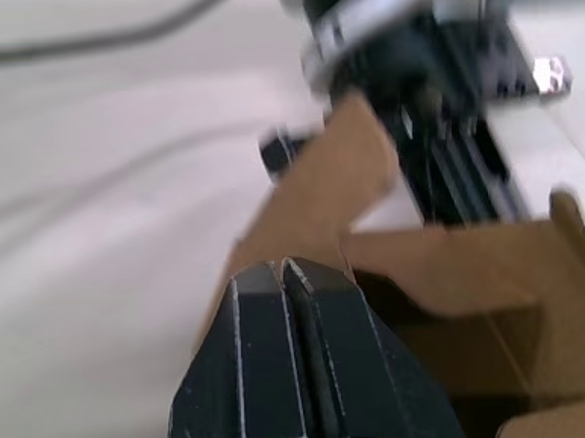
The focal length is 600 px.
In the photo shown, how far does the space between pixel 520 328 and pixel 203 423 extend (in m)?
0.08

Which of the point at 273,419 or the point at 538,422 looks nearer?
the point at 273,419

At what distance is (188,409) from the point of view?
0.06 metres

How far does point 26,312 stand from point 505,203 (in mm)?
150

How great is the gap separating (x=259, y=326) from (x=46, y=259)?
0.492ft

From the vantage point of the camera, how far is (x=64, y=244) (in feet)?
0.66

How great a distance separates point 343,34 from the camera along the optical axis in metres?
0.17

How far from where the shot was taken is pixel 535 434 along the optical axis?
0.316 ft

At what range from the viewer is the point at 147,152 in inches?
9.06

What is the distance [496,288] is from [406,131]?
0.07m

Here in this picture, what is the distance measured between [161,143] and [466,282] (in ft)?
0.49

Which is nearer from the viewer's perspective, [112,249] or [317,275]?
[317,275]

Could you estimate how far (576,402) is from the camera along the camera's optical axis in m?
0.11

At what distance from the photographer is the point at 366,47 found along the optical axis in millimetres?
172

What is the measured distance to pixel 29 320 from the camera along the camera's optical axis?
0.595 ft

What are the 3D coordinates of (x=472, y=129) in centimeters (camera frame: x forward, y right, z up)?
(17.8, 5.1, 2.5)

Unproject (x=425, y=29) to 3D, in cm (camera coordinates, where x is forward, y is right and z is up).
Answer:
(17.1, 3.6, 5.2)

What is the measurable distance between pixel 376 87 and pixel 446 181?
33 mm

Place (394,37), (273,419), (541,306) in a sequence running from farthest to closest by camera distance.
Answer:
1. (394,37)
2. (541,306)
3. (273,419)

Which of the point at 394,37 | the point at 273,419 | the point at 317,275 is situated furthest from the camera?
the point at 394,37

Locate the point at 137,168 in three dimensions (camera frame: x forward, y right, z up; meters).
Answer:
(0.226, -0.060, 0.019)

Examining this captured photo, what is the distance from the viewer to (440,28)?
174 millimetres

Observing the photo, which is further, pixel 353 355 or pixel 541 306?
pixel 541 306
